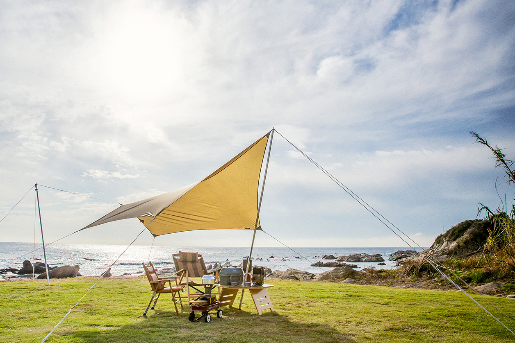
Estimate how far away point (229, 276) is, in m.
4.379
